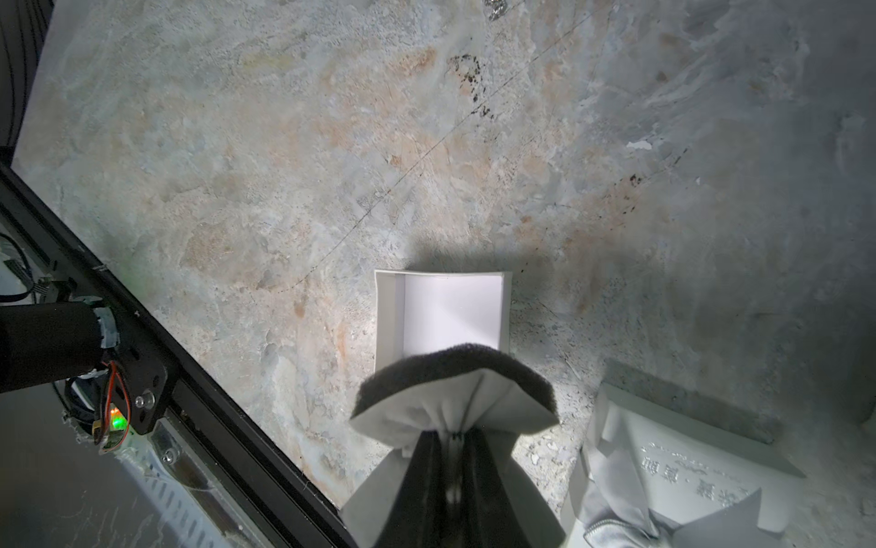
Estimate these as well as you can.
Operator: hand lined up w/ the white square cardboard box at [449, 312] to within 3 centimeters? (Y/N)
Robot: Y.
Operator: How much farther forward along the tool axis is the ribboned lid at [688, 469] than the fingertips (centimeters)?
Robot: Approx. 2.1 centimeters.
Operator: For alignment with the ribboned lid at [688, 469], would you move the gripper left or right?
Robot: Right.
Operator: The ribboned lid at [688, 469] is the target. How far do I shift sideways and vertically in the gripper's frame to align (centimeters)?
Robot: Right by 10.3 centimeters; down by 4.2 centimeters.
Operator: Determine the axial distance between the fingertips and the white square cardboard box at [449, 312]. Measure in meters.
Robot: Approx. 0.097 meters.
